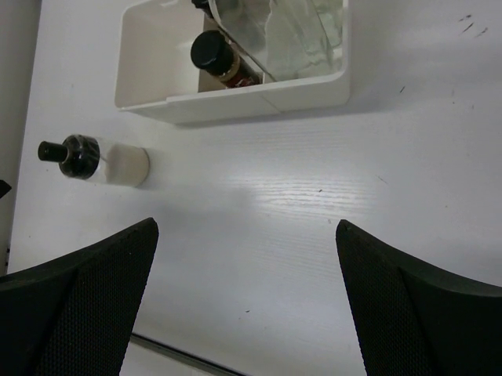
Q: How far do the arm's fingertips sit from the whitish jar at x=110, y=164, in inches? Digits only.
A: 13.3
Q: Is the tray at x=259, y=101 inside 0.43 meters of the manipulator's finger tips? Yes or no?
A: yes
